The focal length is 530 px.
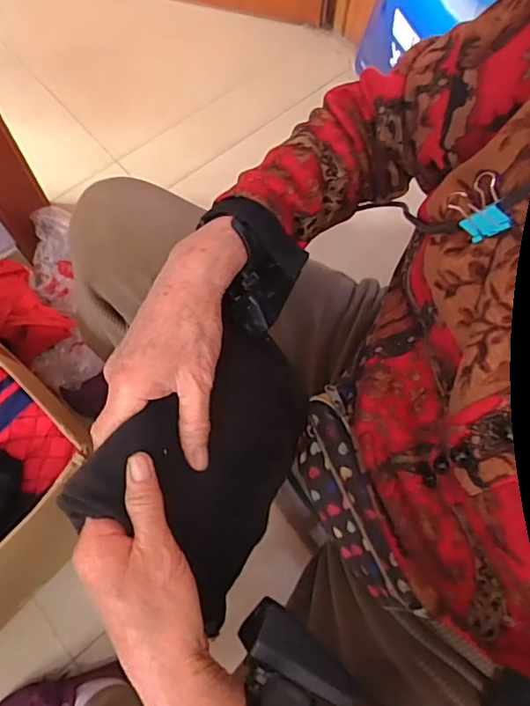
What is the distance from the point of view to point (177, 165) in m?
1.096

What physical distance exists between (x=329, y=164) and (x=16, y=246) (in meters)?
0.691

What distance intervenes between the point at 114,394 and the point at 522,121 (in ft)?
0.871

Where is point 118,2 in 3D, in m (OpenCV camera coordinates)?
(-0.327, -0.783, 1.183)

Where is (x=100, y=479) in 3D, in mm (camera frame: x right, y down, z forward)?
(-96, 74, 310)

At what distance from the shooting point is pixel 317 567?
52.0 cm

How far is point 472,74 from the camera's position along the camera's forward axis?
1.010 ft

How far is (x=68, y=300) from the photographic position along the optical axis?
0.871 meters

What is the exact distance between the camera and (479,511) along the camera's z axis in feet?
0.919

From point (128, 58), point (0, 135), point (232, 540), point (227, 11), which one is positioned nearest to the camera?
point (232, 540)

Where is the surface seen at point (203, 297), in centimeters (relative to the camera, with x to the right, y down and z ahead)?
(-3.8, -3.4, 33.1)

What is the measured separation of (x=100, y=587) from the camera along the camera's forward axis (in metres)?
0.280

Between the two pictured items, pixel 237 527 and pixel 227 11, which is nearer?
pixel 237 527

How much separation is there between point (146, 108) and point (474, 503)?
3.491 ft

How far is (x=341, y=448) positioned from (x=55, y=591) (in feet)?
2.018

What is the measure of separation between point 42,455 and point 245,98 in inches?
32.70

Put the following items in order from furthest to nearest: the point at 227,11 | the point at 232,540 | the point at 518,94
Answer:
the point at 227,11 → the point at 232,540 → the point at 518,94

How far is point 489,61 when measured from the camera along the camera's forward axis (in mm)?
298

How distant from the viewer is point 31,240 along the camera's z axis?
903mm

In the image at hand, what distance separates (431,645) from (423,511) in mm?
156

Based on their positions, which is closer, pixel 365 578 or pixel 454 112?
pixel 454 112

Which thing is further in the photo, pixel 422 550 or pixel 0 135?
pixel 0 135

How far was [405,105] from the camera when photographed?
0.362 meters
